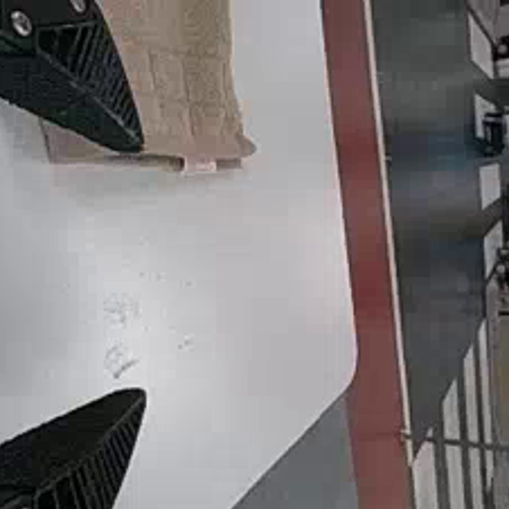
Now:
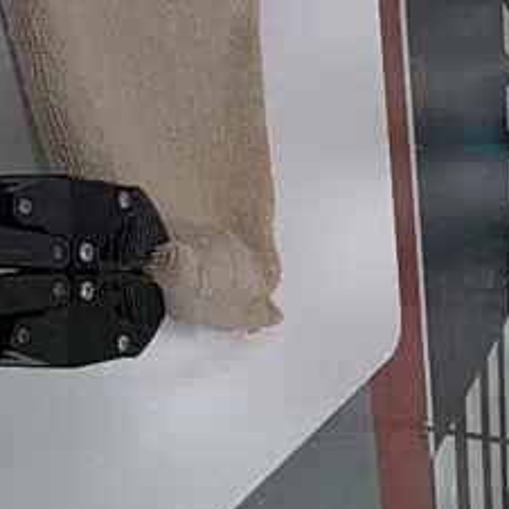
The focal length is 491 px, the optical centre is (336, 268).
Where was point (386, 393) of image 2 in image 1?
[361, 403]
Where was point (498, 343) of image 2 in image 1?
[474, 347]
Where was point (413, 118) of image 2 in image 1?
[382, 128]
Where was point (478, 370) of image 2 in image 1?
[454, 375]
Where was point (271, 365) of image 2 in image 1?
[213, 413]
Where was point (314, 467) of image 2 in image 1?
[290, 482]
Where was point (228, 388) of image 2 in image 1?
[166, 442]
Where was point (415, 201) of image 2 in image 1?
[386, 211]
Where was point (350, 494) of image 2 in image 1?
[328, 507]
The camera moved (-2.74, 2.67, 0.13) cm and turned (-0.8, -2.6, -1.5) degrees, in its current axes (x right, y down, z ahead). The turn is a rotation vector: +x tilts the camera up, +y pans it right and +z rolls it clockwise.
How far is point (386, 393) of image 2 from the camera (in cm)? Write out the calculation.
Same point in image 1: (361, 403)
Lens distortion: small
Corrected for the turn = (361, 403) rotated by (0.8, 2.6, 1.5) degrees = (380, 397)
Shift in x = 380 - 386 = -6 px, too small to triangulate
Depth ~ 272.2 cm
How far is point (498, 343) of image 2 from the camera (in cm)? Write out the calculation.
Same point in image 1: (474, 347)
Lens distortion: small
Corrected for the turn = (474, 347) rotated by (0.8, 2.6, 1.5) degrees = (496, 345)
Shift in x = 496 - 498 = -2 px, too small to triangulate
Depth ~ 554.9 cm
